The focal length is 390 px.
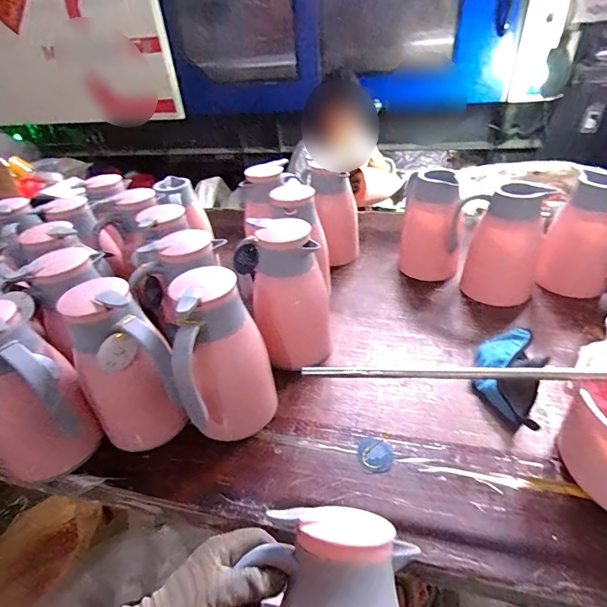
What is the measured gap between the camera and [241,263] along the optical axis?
675mm

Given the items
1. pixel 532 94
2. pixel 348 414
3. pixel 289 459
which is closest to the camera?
pixel 289 459

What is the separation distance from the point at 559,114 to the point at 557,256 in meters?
1.61

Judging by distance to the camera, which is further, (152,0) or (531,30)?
(152,0)

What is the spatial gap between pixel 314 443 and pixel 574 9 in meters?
2.02

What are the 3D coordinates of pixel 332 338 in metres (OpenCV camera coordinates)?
(0.056, 0.069, 0.757)

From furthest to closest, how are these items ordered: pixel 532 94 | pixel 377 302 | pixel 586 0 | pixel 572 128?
pixel 572 128 > pixel 532 94 > pixel 586 0 > pixel 377 302

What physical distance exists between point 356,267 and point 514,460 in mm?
572

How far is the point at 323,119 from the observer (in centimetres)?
172.9

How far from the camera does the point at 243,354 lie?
55.5 centimetres

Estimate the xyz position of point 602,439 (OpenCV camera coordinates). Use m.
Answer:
(0.344, 0.157, 0.449)

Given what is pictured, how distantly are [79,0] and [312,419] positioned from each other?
2437mm

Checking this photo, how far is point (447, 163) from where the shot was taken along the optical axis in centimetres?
264.6

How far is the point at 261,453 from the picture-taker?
22.68 inches

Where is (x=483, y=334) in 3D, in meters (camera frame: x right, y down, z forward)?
(0.352, 0.062, 0.765)

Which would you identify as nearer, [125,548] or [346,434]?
[346,434]

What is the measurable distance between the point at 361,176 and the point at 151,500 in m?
1.38

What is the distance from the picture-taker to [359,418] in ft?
2.03

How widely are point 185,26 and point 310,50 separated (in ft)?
2.40

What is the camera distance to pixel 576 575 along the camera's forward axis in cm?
42.5

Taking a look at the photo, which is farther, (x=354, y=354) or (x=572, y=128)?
(x=572, y=128)

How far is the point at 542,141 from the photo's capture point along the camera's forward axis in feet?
6.90

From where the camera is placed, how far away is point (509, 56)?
170.9cm
